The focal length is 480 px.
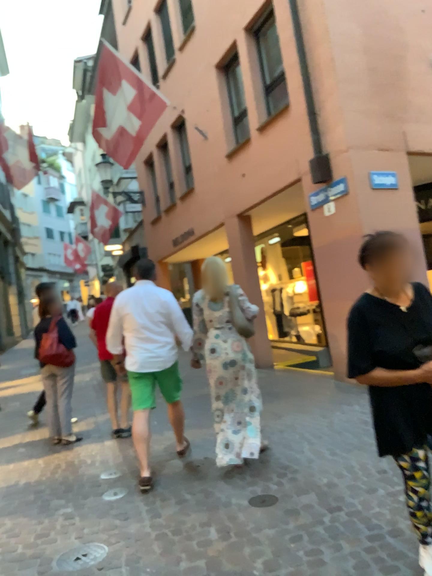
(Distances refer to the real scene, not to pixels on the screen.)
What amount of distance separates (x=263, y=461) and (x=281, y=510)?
0.84 m

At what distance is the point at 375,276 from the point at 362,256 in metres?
0.10

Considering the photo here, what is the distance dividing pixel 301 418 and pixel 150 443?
149 cm

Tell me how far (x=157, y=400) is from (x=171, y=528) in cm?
130

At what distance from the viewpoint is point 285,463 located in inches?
146

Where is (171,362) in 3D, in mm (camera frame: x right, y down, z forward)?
(-357, 654, 3934)

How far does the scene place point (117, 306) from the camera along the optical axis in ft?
13.2

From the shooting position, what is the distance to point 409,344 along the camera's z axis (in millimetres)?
1952

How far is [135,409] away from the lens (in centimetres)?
390

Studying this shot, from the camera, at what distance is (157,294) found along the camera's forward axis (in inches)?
156

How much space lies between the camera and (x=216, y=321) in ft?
12.8

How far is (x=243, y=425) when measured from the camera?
3.70m

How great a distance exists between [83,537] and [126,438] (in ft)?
6.57

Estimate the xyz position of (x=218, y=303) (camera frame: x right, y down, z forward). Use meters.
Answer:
(0.03, 0.18, 3.94)

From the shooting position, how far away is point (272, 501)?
310cm

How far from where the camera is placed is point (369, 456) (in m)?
3.64

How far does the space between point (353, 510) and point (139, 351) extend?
6.43ft

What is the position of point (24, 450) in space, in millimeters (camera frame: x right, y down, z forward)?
(-1899, 1679, 4832)
